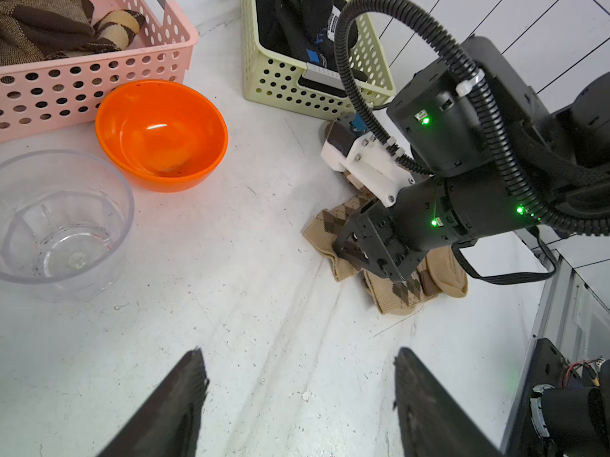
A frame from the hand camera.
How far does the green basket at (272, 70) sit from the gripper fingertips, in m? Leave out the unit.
0.335
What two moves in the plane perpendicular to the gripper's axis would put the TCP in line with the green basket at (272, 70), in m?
left by 0.019, up by 0.045
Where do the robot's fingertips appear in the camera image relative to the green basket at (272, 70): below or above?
below
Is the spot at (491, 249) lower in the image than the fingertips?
no
